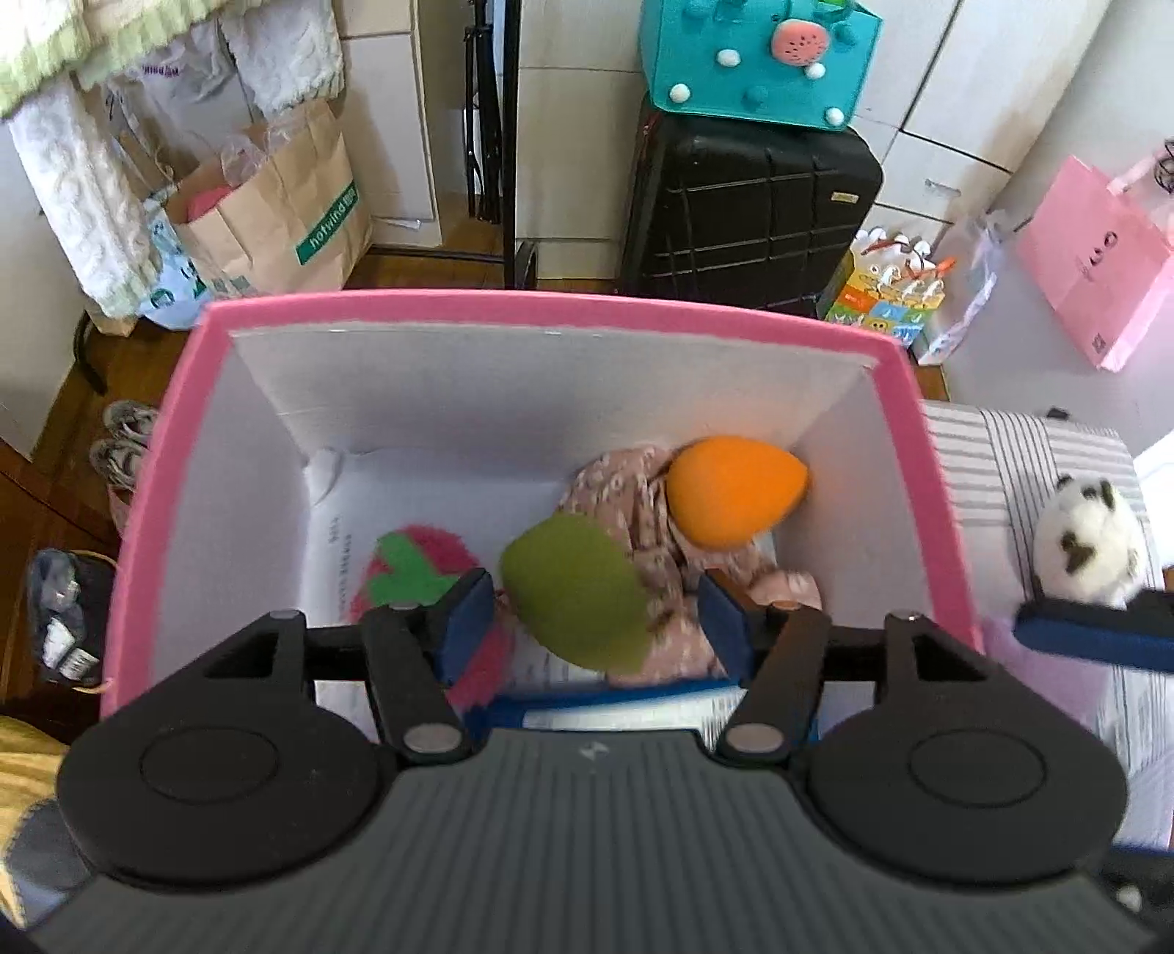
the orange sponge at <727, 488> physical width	5 centimeters
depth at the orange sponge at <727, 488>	19 centimeters
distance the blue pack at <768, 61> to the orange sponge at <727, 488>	64 centimeters
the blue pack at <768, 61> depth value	53 centimeters
